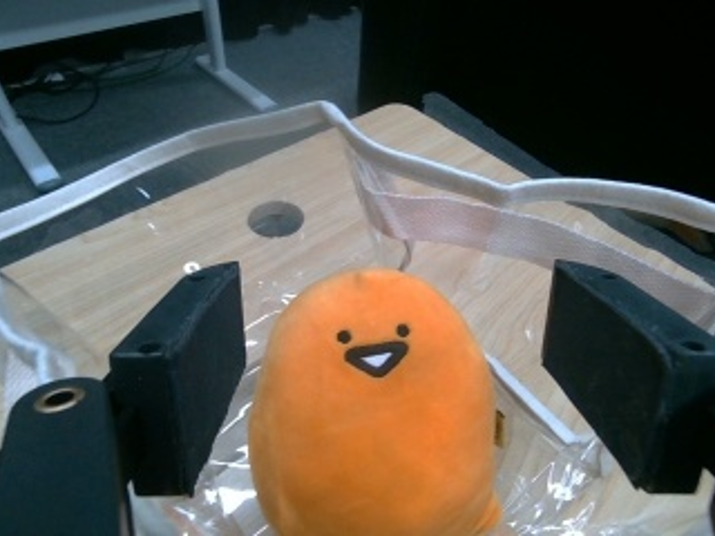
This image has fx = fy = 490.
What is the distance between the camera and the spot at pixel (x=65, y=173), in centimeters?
Roughly 139.4 centimeters
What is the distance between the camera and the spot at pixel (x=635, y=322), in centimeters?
Roughly 7.7 centimeters
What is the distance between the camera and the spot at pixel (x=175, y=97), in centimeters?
Roughly 171.9 centimeters
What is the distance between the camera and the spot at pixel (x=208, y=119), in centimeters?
Roughly 164.6 centimeters
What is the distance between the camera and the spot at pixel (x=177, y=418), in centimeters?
Roughly 7.0 centimeters
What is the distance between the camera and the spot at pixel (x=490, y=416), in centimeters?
Roughly 23.9 centimeters
